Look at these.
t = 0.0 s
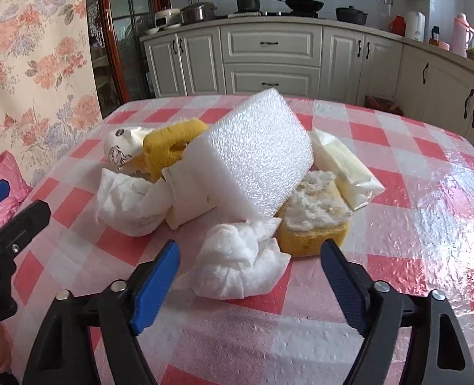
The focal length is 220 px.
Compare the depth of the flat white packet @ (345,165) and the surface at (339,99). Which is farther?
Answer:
the surface at (339,99)
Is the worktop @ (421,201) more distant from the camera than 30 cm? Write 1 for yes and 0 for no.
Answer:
0
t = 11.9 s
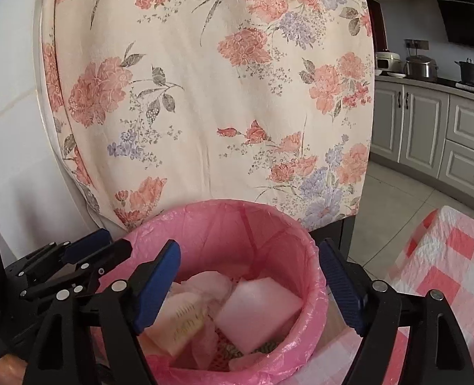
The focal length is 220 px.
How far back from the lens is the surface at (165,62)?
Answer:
26.1 cm
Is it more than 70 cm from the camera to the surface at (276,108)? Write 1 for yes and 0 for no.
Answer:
0
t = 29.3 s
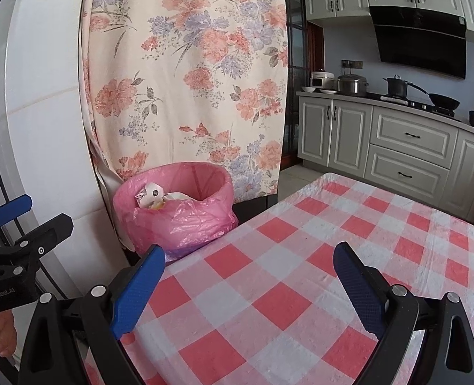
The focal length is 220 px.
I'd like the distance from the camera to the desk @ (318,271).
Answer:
28.3 cm
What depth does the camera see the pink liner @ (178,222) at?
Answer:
30.5 cm
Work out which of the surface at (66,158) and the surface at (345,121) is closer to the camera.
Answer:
the surface at (66,158)
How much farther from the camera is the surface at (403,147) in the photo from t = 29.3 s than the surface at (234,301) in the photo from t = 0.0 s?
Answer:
113.2 cm
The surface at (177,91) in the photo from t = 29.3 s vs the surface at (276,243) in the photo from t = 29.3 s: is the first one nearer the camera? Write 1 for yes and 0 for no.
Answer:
0
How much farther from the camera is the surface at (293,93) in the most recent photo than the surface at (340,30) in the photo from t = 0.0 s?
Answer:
111.3 cm
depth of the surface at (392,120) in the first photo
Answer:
28.5 cm
